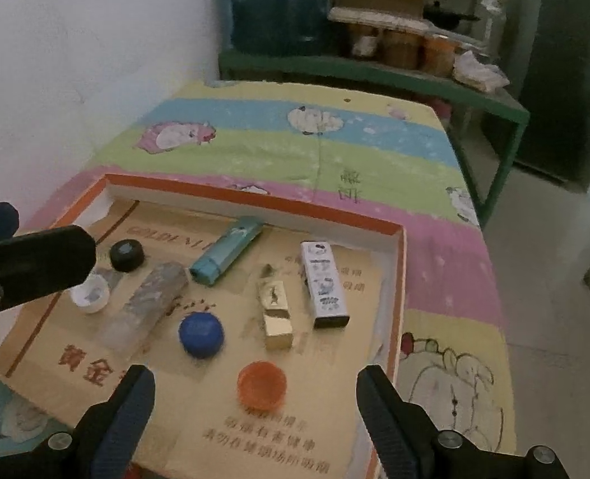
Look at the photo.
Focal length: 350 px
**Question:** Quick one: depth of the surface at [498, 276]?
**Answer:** 40.3 in

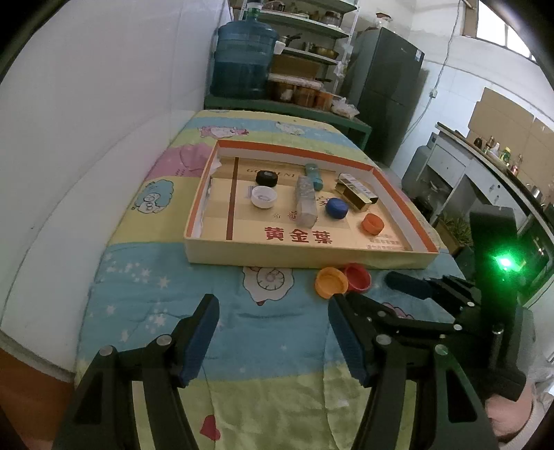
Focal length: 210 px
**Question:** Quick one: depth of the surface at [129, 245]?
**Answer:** 7.1 in

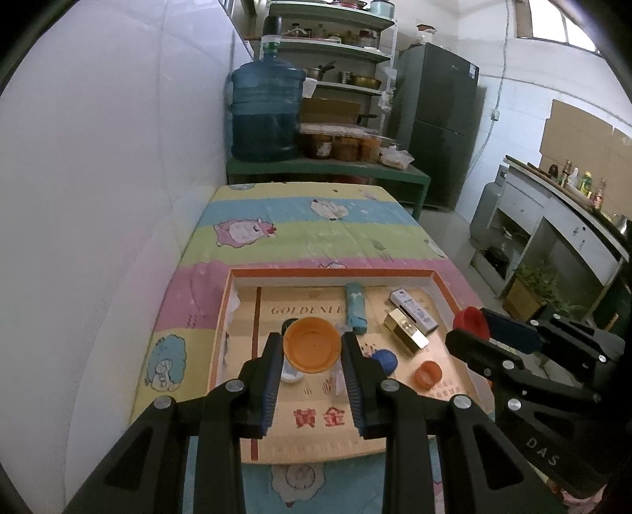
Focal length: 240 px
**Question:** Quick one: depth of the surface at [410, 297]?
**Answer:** 12.6 in

